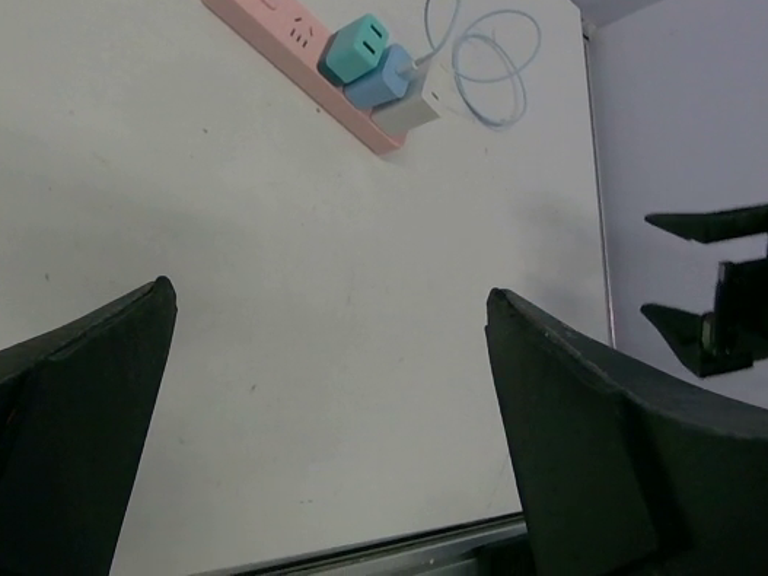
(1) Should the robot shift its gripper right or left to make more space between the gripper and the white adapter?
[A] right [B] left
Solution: [B]
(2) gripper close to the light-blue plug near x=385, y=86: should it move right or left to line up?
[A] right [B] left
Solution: [A]
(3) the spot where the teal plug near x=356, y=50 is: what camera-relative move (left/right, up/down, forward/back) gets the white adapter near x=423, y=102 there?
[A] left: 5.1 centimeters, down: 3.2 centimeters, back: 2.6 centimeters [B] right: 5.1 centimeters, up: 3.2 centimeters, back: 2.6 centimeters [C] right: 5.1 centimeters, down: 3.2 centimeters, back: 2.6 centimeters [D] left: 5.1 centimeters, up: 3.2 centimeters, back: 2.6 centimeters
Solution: [D]
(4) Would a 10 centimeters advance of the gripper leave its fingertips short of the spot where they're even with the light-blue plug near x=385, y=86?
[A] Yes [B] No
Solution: [A]
